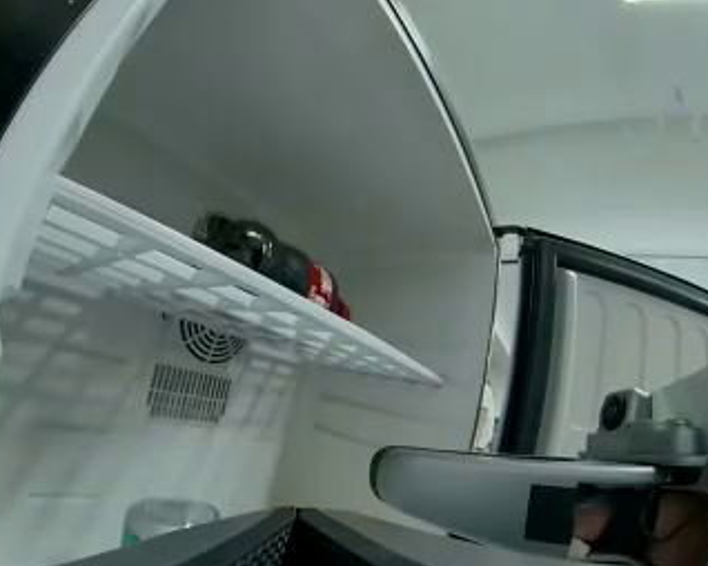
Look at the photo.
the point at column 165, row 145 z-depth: 10.1 in.
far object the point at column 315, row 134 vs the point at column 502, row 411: The point at column 502, row 411.
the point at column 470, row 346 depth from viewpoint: 13.5 in.
